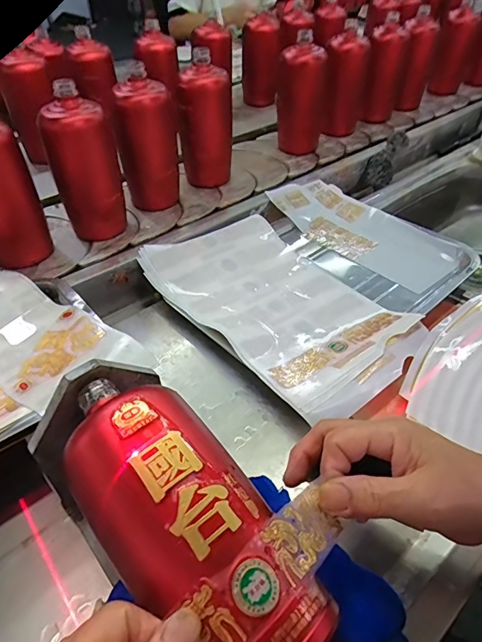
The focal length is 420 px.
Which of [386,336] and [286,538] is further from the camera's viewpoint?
[386,336]

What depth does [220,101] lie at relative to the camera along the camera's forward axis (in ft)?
2.10

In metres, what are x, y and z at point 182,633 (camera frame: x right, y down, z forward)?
(-0.025, 0.134, 0.182)

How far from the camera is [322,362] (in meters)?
0.43

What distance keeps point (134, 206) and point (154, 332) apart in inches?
10.49

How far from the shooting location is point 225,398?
422 mm

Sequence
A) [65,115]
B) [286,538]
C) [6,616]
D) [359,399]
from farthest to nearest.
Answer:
[65,115]
[359,399]
[6,616]
[286,538]

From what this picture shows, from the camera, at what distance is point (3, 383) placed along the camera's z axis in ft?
1.22

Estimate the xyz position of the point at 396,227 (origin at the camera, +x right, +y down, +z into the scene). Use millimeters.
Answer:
(227, -137, 617)

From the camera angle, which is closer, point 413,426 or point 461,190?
point 413,426

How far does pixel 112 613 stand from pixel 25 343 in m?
0.29

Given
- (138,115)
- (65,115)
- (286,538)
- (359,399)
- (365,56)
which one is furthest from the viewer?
(365,56)

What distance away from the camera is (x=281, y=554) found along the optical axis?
21.1 centimetres

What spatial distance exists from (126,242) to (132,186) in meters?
0.11

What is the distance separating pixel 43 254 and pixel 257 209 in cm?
31.4

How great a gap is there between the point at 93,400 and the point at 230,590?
142 millimetres

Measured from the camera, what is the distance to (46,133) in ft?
1.66

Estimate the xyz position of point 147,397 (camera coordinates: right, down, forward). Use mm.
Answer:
(-55, 44, 247)

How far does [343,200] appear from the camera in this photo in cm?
67.7

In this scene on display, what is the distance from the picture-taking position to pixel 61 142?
0.51 m

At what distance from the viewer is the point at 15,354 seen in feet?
1.31

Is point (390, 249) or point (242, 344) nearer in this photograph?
point (242, 344)

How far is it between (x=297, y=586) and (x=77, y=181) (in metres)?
0.51
